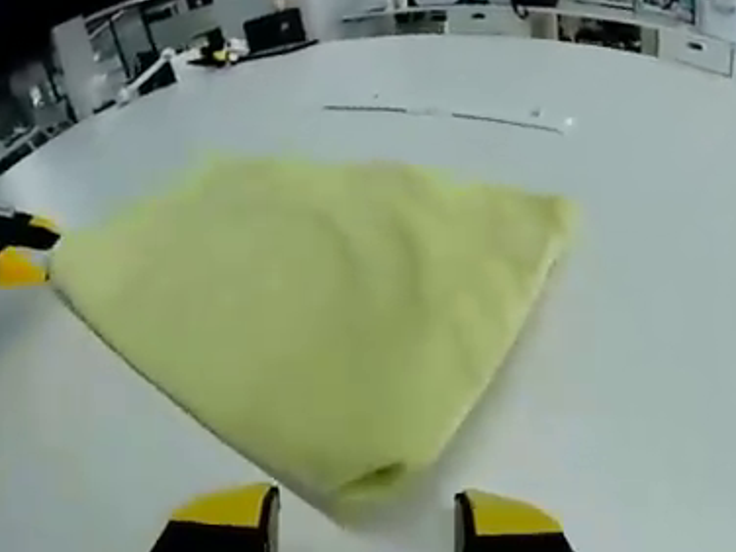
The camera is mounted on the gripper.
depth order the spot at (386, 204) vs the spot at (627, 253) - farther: the spot at (386, 204)
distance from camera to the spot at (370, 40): 93.4 cm
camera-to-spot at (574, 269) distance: 19.6 cm
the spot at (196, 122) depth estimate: 59.5 cm
